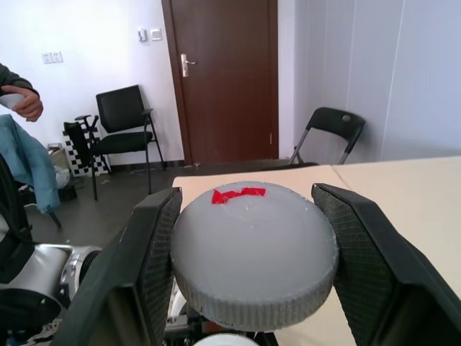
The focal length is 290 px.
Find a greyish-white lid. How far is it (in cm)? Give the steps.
Position in the image: (255, 257)
Endpoints: (171, 256), (338, 256)
Apparent size = 338 - 171 = 167 px
Real size ≈ 4.6 cm
Distance = focal length · real size / apparent size = 290 · 4.6 / 167 = 8.0 cm
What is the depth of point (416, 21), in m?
0.885
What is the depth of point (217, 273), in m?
0.073
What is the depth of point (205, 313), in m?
0.073
